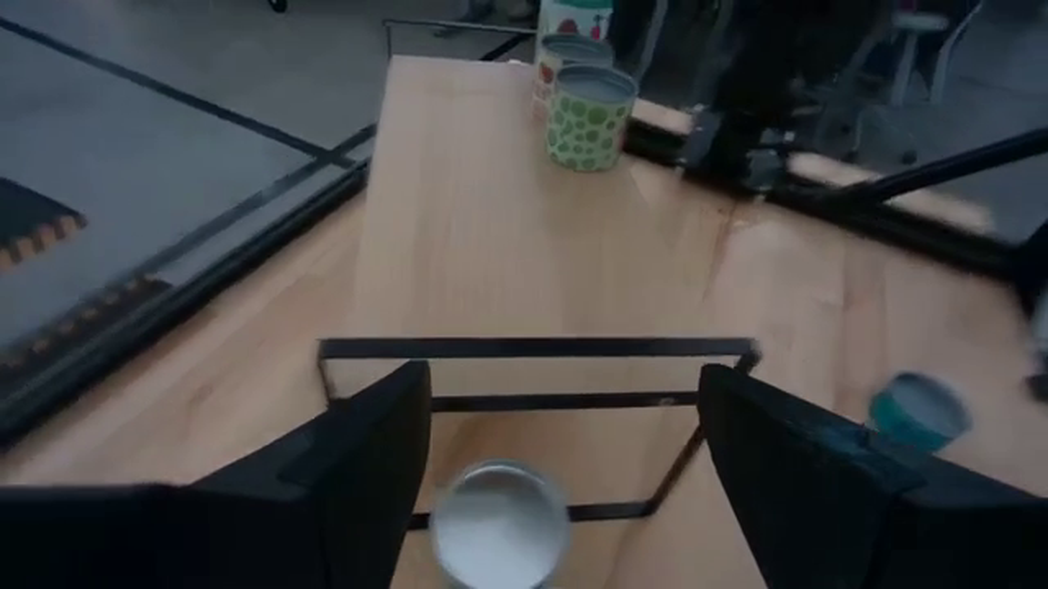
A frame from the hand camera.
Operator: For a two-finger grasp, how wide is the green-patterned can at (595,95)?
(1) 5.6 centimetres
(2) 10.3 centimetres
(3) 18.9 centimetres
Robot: 1
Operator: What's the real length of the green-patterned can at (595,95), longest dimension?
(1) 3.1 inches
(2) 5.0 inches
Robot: 1
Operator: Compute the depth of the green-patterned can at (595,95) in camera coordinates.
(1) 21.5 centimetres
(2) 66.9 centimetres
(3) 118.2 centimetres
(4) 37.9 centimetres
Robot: 4
